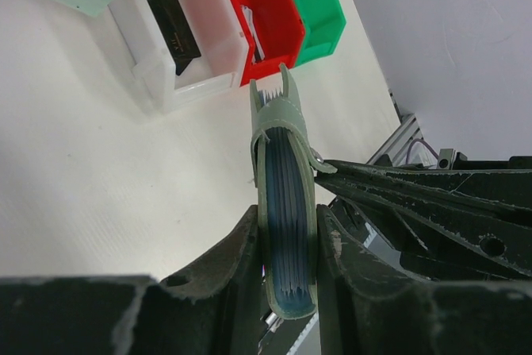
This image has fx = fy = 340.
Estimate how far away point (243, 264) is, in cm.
8.3
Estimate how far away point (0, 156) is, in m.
0.307
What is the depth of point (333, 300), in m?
0.081
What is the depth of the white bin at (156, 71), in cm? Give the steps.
Actual span ≈ 13.0 cm
Opposite edges: (131, 51), (235, 14)
Span in the image = √((235 - 131)² + (51 - 14)²) = 110 px
Depth = focal length · actual span / span in the image = 340 · 13.0 / 110 = 40.2 cm
